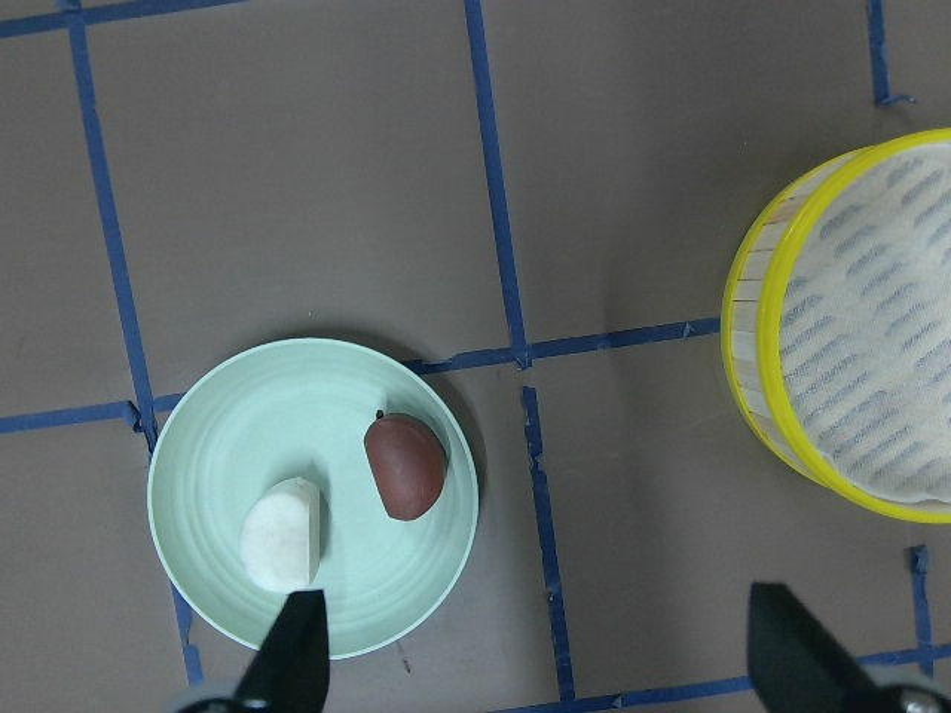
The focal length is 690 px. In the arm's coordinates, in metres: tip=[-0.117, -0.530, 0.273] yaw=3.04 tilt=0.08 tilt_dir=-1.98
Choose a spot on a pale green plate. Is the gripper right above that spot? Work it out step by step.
Pale green plate: pixel (289, 407)
Going straight down, the gripper lands at: (492, 430)
Error right in the image ≈ -0.129 m
Error up in the image ≈ 0.018 m
Image right, in the arm's axes = (cos(yaw), sin(yaw)) = (cos(3.04), sin(3.04)) = (-0.995, 0.101)
Image up, in the arm's axes = (-sin(yaw), cos(yaw)) = (-0.101, -0.995)
Move = error right · image right + error up · image up = -0.129 · (-0.995, 0.101) + 0.018 · (-0.101, -0.995) = (0.127, -0.031) m
Goal = tip + move = (-0.117, -0.530) + (0.127, -0.031) = (0.010, -0.561) m
Length of the move = √(0.127² + (-0.031)²) = 0.131 m
Lined up (within 0.02 m)? 0.131 ≥ 0.02, so no
